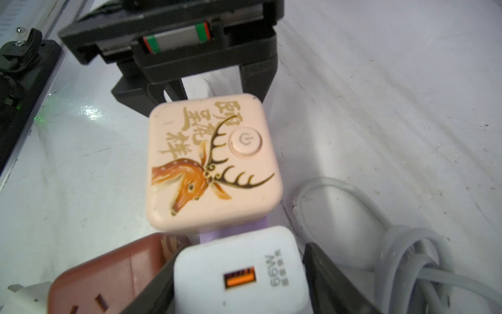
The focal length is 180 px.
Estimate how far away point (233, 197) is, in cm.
7.4
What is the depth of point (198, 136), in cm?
8.4
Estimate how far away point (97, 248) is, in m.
0.145
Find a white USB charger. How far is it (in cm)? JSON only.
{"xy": [243, 273], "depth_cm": 6.6}
